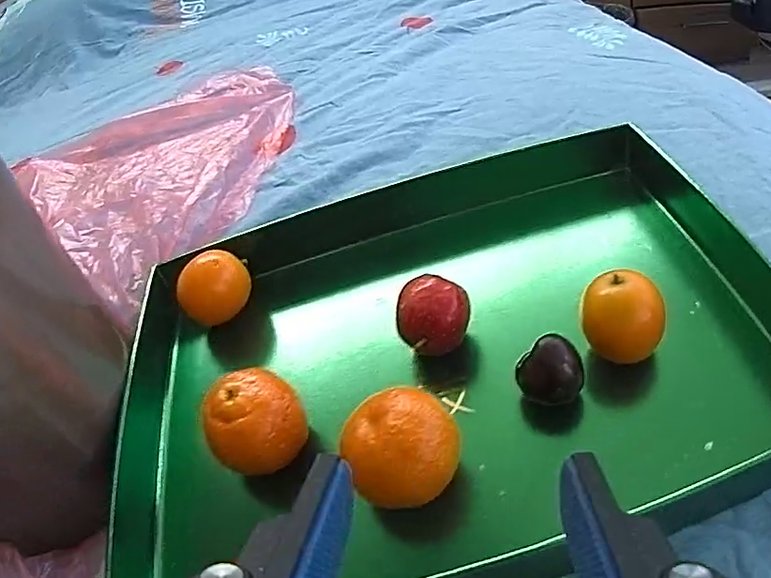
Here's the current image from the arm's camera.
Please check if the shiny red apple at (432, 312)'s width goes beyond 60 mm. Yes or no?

no

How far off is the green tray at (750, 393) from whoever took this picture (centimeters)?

22.1

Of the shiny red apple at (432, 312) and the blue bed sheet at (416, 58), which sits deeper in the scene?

blue bed sheet

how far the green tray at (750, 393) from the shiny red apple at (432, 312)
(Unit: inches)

5.6

